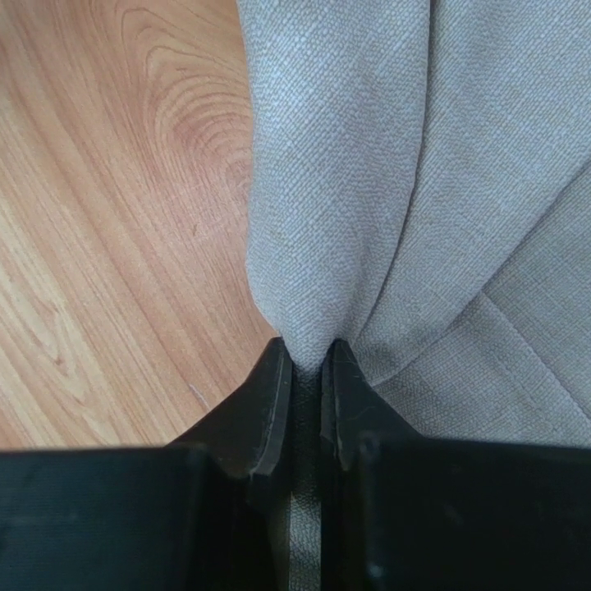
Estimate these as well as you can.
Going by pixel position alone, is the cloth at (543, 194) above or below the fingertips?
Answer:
above
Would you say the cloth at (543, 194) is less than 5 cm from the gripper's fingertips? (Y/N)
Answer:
N
